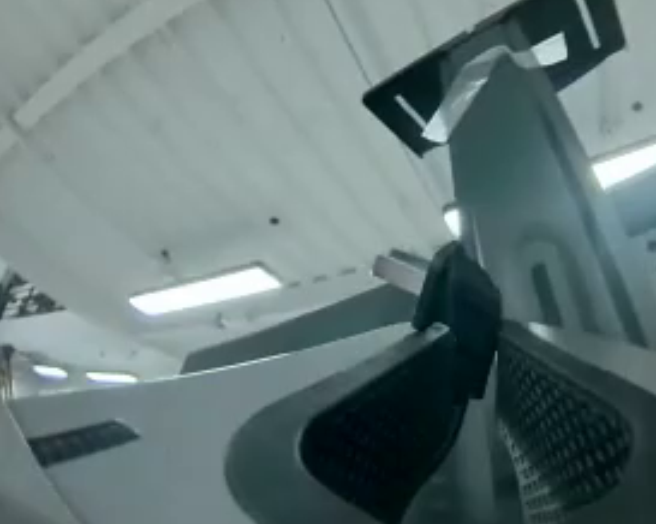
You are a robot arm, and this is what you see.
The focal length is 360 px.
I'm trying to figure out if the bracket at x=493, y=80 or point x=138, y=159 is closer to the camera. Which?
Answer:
The bracket at x=493, y=80 is closer.
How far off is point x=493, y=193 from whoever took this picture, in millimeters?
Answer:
It's about 171mm away.
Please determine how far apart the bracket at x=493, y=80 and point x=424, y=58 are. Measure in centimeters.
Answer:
~11.9cm
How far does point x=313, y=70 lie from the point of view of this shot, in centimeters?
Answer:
Roughly 147.1cm from the viewpoint.
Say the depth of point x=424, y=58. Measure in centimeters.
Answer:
I'd estimate 29.7cm.
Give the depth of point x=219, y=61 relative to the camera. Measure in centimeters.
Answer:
It's about 150.1cm away.
